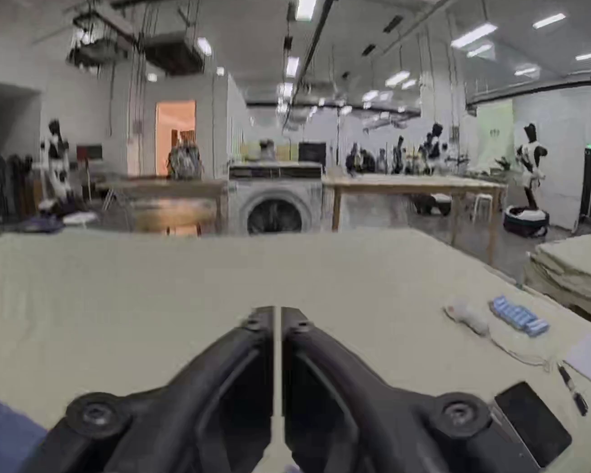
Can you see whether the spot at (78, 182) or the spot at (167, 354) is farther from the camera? The spot at (78, 182)
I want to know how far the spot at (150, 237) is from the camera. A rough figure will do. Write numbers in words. Ninety-nine centimetres
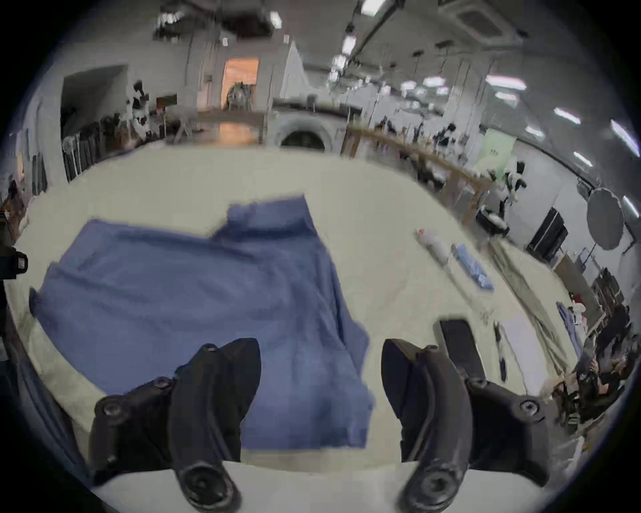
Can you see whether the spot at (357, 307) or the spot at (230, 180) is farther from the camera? The spot at (230, 180)
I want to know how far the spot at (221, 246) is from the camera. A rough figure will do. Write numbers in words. Thirty centimetres
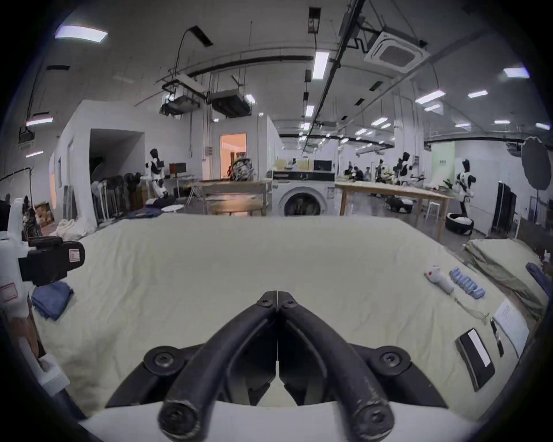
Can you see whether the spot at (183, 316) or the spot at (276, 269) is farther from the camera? The spot at (276, 269)
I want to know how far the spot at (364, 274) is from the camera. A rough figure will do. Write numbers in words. Forty-three centimetres
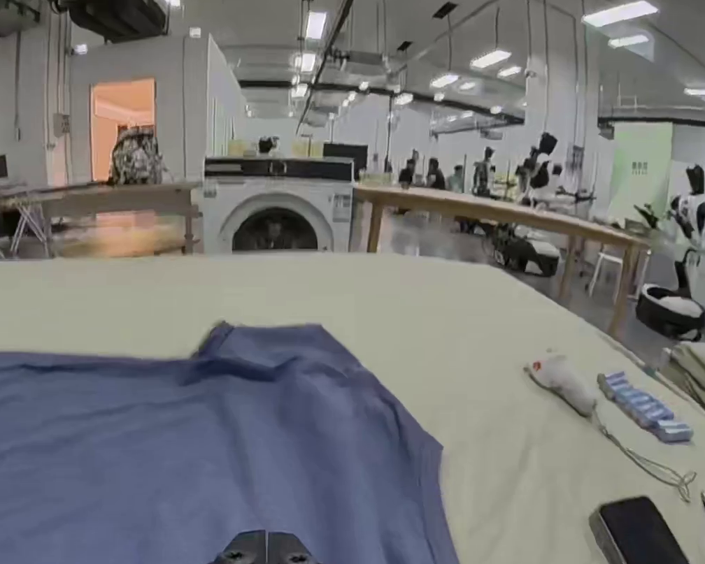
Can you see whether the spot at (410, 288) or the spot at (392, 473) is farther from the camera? The spot at (410, 288)
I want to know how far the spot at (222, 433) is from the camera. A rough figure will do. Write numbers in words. Thirty-three centimetres
